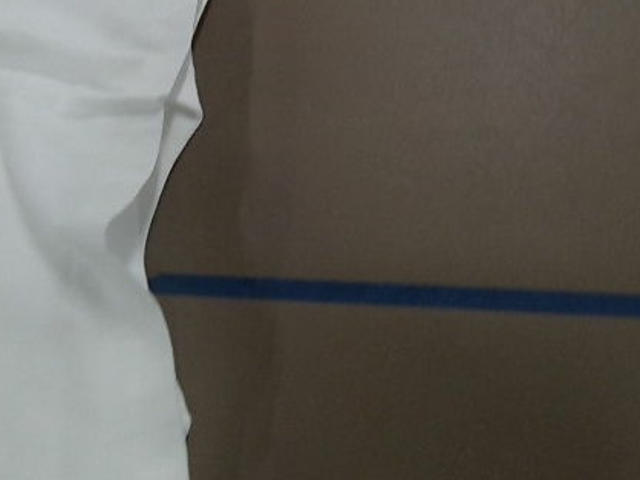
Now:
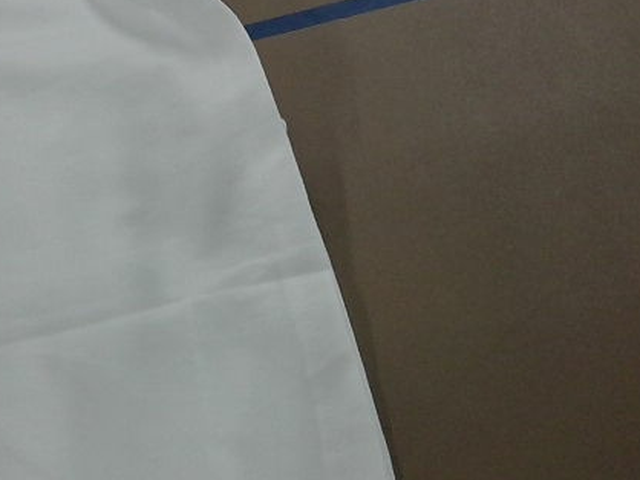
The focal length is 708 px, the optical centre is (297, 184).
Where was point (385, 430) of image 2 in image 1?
out of view
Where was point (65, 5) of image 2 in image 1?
out of view
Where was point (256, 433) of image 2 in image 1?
out of view
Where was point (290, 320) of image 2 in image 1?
out of view
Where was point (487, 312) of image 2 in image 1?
out of view
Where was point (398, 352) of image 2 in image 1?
out of view
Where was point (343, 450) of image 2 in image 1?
out of view
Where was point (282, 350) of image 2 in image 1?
out of view
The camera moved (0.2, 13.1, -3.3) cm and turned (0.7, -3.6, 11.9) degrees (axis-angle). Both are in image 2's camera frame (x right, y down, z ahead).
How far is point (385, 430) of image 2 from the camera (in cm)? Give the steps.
In image 1: out of view, so can't triangulate
Estimated depth ≈ 27.1 cm
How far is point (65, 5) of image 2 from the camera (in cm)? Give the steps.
In image 1: out of view, so can't triangulate
Estimated depth ≈ 37.1 cm
